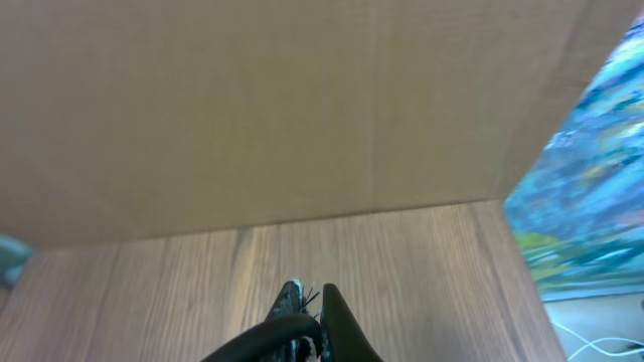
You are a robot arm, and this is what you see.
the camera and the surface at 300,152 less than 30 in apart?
Yes
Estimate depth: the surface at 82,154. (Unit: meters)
0.377 m
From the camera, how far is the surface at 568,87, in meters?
0.331 m
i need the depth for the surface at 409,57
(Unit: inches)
11.6 in
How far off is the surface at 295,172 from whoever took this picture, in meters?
0.430 m
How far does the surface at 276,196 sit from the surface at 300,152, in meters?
0.105 m
